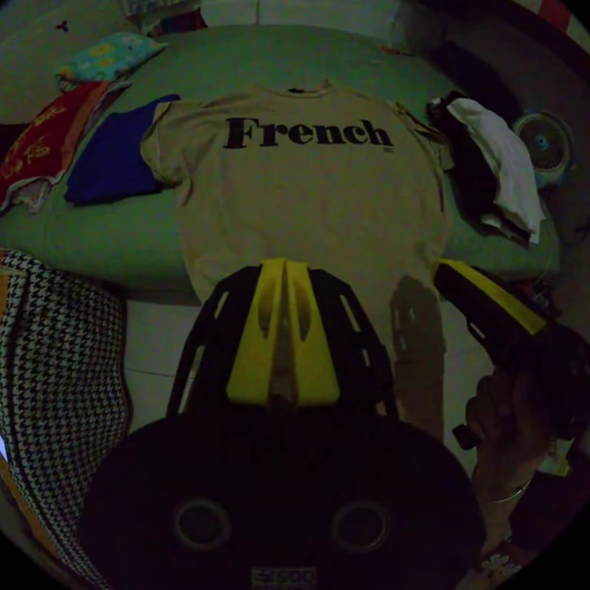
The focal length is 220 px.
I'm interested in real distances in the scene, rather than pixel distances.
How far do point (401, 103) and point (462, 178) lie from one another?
1.241 ft

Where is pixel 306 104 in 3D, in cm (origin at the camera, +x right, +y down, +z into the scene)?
(4.1, -54.3, 47.6)

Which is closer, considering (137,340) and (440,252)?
(440,252)

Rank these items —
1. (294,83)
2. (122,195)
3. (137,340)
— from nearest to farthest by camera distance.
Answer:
(122,195)
(294,83)
(137,340)

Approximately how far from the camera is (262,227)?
403mm

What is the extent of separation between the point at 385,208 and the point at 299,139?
270 mm

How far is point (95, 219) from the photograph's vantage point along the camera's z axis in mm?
370

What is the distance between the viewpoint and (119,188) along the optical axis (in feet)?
1.193

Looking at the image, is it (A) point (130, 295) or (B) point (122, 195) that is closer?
(B) point (122, 195)

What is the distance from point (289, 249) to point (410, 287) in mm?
248

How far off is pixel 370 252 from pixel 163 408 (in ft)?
3.321

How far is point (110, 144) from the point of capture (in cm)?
36.9

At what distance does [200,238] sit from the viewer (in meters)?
0.396

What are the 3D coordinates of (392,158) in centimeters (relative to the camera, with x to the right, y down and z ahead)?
(25.0, -33.4, 44.7)

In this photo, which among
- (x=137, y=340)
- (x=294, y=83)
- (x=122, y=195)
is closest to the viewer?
(x=122, y=195)

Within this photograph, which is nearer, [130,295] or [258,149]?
[258,149]

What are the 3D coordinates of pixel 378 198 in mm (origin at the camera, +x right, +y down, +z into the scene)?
(184, -204, 423)

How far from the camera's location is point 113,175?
0.361 metres

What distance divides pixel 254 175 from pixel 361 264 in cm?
29.4

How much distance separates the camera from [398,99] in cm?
52.2

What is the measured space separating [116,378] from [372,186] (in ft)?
3.840

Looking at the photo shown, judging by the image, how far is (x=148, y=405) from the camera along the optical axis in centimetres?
78.4

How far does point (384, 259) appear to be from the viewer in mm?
402
